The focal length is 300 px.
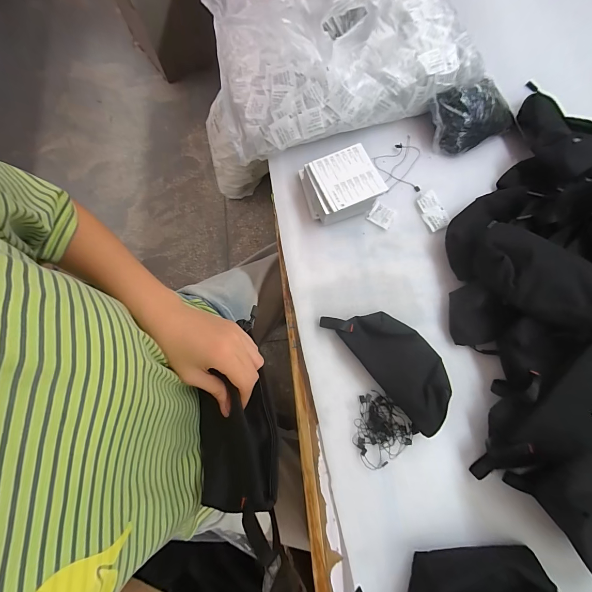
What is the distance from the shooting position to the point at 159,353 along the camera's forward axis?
0.907 ft

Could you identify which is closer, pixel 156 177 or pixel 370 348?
pixel 370 348

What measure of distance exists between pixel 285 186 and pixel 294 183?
18 millimetres

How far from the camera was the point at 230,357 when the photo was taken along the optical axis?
279 mm

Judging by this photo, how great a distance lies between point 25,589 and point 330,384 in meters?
0.35

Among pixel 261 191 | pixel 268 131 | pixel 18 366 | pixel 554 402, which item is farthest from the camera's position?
pixel 261 191

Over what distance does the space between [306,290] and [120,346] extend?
30.6 centimetres

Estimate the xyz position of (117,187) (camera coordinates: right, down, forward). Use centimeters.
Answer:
(-86.8, -52.9, 144.5)

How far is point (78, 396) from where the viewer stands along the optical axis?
19.1cm

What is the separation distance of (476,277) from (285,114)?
0.41m

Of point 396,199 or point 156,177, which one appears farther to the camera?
point 156,177

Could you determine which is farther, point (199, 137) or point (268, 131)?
point (199, 137)

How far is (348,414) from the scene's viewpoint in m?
0.44

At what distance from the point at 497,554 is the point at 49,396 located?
51.6 cm

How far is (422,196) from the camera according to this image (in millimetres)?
530

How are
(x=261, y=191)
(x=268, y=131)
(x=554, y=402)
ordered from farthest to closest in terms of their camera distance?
(x=261, y=191) → (x=268, y=131) → (x=554, y=402)

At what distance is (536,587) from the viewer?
13.79 inches

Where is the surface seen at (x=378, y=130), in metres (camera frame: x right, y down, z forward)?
(0.156, -0.311, 0.558)

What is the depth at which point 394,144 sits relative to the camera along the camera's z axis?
56.0cm

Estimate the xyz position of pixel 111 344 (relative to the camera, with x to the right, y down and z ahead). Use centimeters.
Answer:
(-13.4, 3.6, 21.6)

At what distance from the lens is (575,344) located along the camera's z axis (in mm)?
401

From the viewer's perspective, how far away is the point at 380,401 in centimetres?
44.0

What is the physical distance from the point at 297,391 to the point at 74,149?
1.76 m
